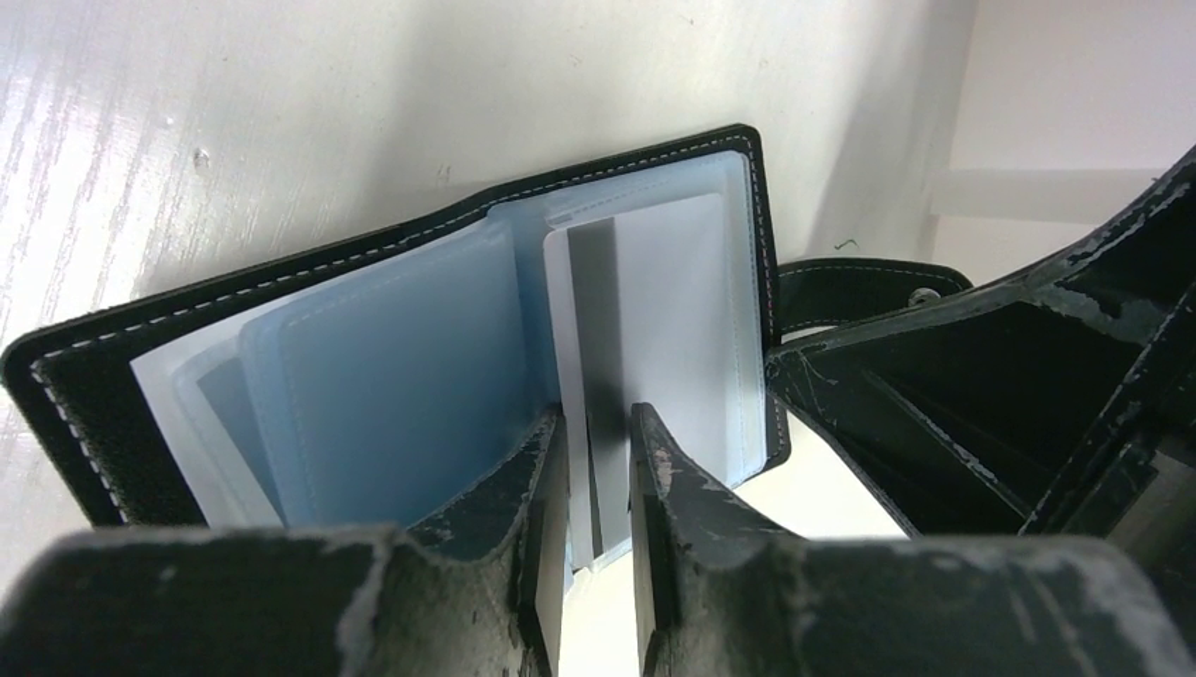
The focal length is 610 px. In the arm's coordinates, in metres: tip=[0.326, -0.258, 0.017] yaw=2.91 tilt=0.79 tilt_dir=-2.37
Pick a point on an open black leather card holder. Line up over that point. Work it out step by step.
Open black leather card holder: pixel (86, 382)
Where the gripper would land: (599, 416)
Error right in the image ~ -0.095 m
Error up in the image ~ 0.024 m
Image right, in the arm's axes = (cos(yaw), sin(yaw)) = (cos(2.91), sin(2.91)) = (-0.973, 0.230)
Image up, in the arm's axes = (-sin(yaw), cos(yaw)) = (-0.230, -0.973)
Move = error right * image right + error up * image up = -0.095 * (-0.973, 0.230) + 0.024 * (-0.230, -0.973) = (0.087, -0.045) m
New position = tip + move = (0.326, -0.258) + (0.087, -0.045) = (0.413, -0.303) m
Length of the move = sqrt(0.087**2 + (-0.045)**2) = 0.098 m
Lined up before moving (within 0.02 m)? 0.098 >= 0.02, so no
